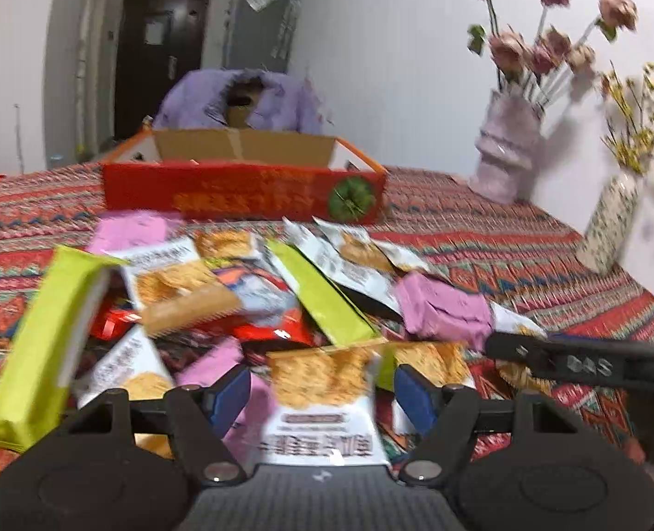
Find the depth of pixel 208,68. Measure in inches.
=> approximately 150.2in
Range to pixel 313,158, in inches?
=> approximately 22.8in
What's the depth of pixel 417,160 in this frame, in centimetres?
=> approximately 116.5cm
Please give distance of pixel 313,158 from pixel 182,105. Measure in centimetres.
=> approximately 79.0cm
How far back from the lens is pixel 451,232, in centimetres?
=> approximately 45.0cm
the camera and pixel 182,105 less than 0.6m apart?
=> no
